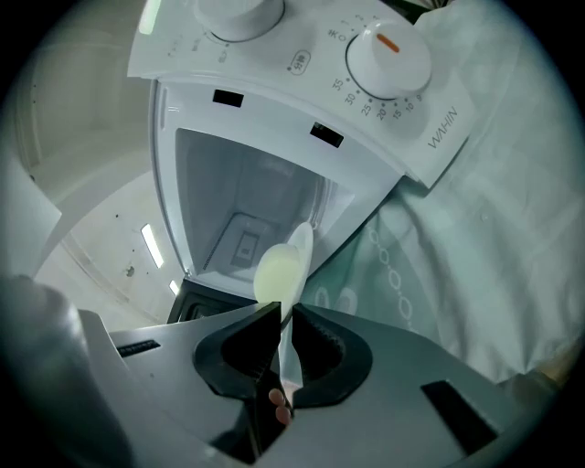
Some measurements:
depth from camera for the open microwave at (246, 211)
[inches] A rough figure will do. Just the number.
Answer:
18
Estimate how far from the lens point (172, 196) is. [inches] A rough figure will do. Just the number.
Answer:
5
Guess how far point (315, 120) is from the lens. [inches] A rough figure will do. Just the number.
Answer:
3
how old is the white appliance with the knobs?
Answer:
i can't tell its age from the photo.
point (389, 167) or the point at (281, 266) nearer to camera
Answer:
point (389, 167)
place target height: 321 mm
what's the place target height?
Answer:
the place target height is 321 mm.
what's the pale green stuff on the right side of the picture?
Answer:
a patterned cloth
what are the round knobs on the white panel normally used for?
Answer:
setting the timer and power
